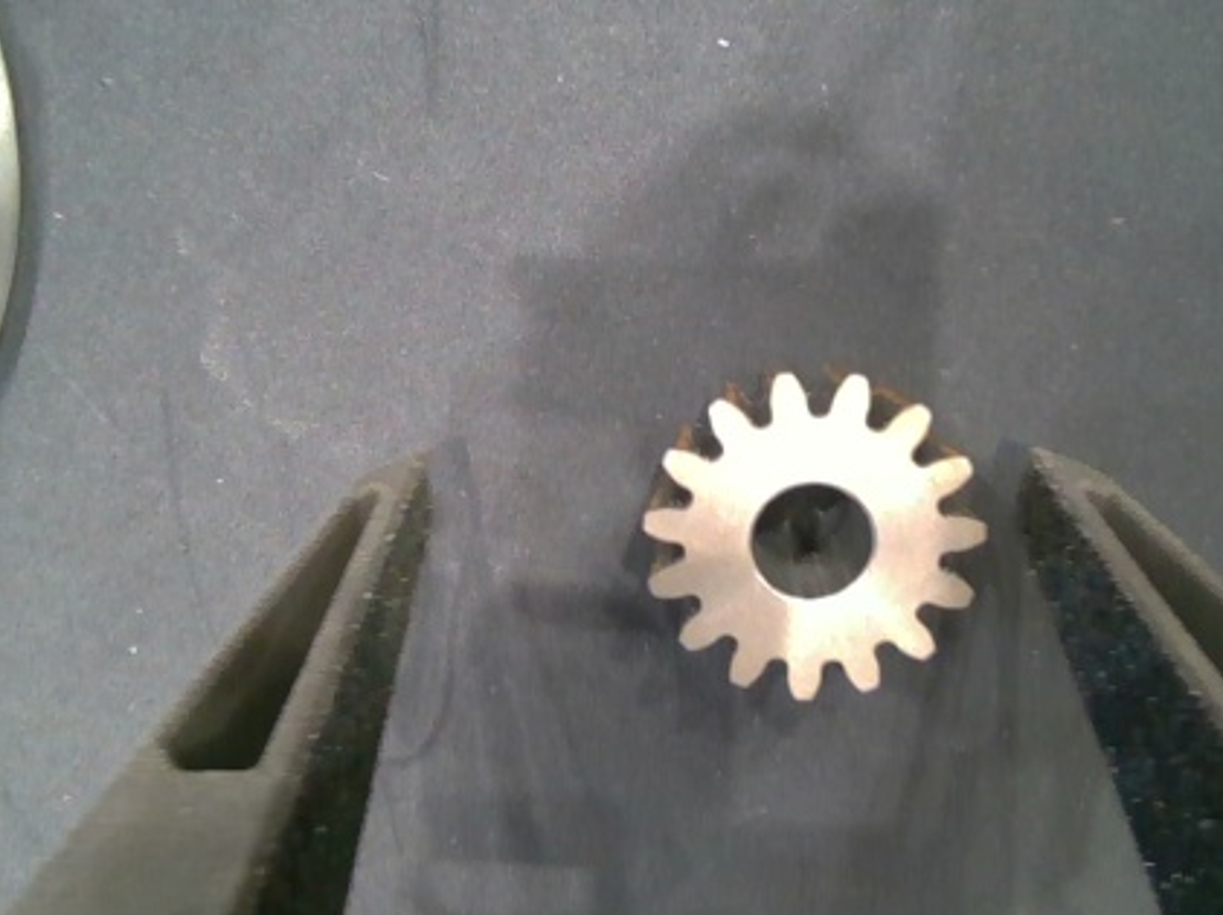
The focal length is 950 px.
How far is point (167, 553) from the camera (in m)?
0.15
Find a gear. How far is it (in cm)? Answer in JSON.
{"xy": [814, 535], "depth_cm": 13.9}
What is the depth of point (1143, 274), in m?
0.13
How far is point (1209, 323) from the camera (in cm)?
12.9
